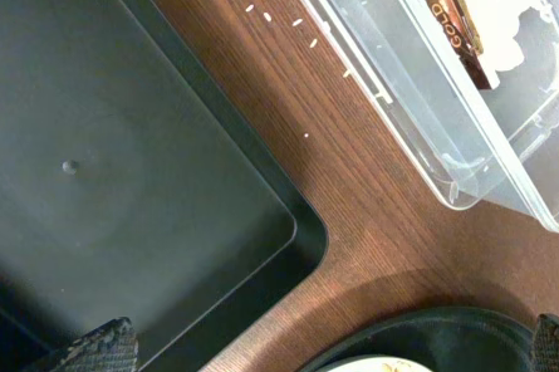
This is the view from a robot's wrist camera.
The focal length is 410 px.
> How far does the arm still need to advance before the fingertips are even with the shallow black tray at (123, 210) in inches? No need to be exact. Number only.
6
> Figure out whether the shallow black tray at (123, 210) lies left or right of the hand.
left
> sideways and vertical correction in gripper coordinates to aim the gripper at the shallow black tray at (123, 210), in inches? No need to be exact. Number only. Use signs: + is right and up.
(-5, -2)
